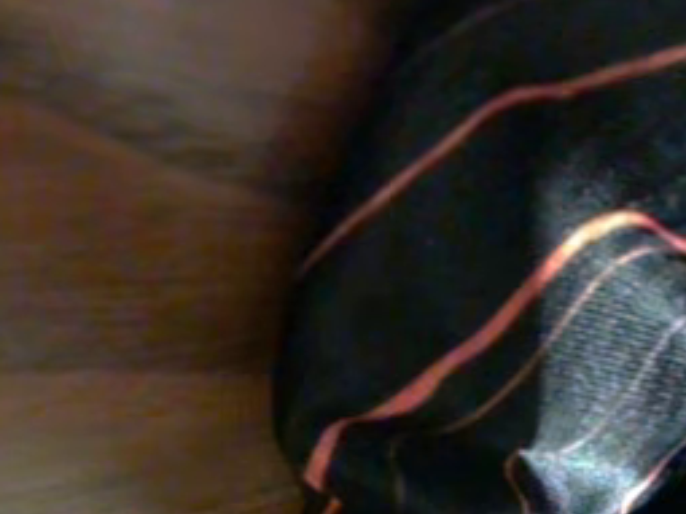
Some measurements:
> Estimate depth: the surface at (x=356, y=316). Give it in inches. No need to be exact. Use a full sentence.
The distance between the camera and the surface at (x=356, y=316) comes out to 3 inches.
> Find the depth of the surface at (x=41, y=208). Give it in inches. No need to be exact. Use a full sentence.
In this image, the depth of the surface at (x=41, y=208) is roughly 2 inches.
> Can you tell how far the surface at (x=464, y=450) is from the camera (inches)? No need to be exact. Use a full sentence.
Along the camera's viewing axis, the surface at (x=464, y=450) is 3 inches out.
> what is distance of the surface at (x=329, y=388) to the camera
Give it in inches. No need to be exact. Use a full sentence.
From where the picture was taken, the surface at (x=329, y=388) is about 3 inches away.
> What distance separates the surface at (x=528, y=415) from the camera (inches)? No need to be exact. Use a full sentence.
Seen from the camera, the surface at (x=528, y=415) lies at a depth of 3 inches.
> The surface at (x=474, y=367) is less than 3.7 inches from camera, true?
Yes
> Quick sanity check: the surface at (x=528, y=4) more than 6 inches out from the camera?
No
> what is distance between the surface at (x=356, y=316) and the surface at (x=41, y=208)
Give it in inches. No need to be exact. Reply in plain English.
Straight-line distance, the surface at (x=356, y=316) to the surface at (x=41, y=208): 1 inch.
